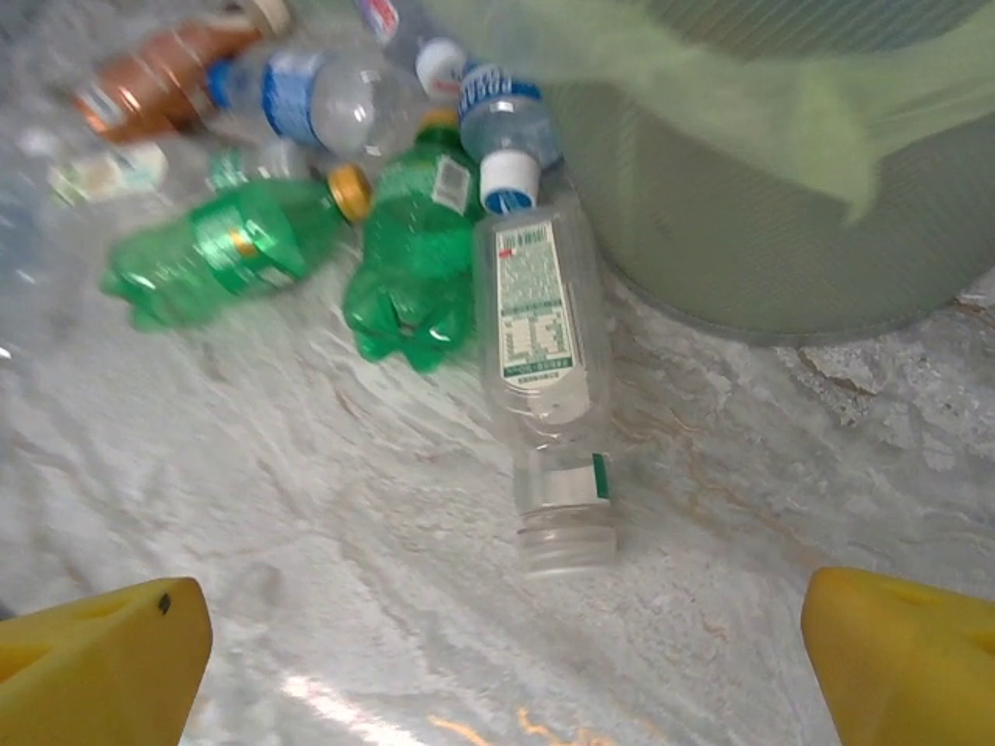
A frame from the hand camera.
<question>If this scene were split into depth-ordered layers for compositing, would the layer for the green bottle located at x=409, y=296 sit below the layer for the blue cap located at x=219, y=70? Return JSON.</question>
<answer>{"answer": "no"}</answer>
<question>In the camera's image, would moving the green bottle located at x=409, y=296 straight to the left head it toward the blue cap located at x=219, y=70? Return JSON.</question>
<answer>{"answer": "yes"}</answer>
<question>If you extend the line from the green bottle located at x=409, y=296 through the blue cap located at x=219, y=70 beyond the blue cap located at x=219, y=70, does it keep heading left or right horizontally? Return JSON.</question>
<answer>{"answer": "left"}</answer>
<question>In a camera frame with z pointing forward, is the z-offset from the green bottle located at x=409, y=296 to the blue cap located at x=219, y=70 negative or positive? Return JSON.</question>
<answer>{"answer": "positive"}</answer>
